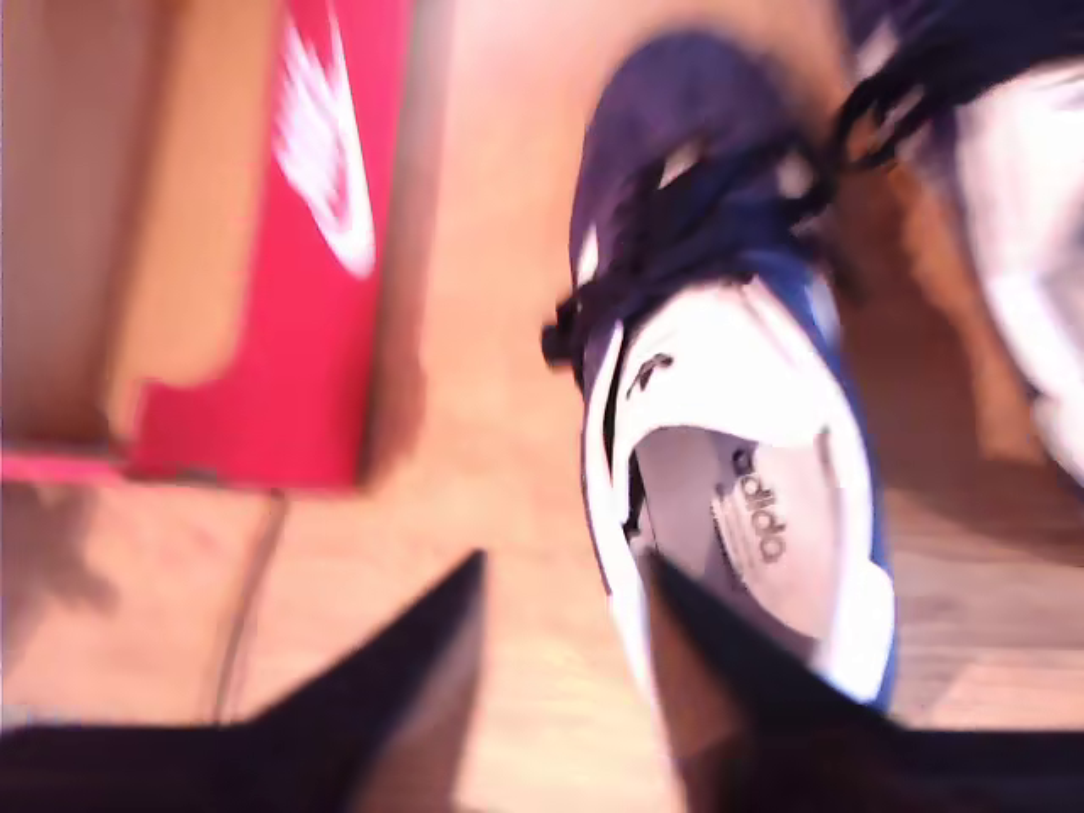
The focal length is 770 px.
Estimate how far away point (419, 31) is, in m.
0.422
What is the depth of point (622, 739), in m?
0.288
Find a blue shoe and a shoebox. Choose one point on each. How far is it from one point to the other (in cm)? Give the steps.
Blue shoe: pixel (695, 329), depth: about 21.3 cm
Shoebox: pixel (200, 144), depth: about 46.9 cm
Difference in the image plane: about 28.7 cm
Depth difference = 46.9 - 21.3 = 25.6 cm
Distance = sqrt(difference in the image plane^2 + depth difference^2) = sqrt(28.7^2 + 25.6^2) = 38.5 cm
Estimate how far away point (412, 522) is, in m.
0.351
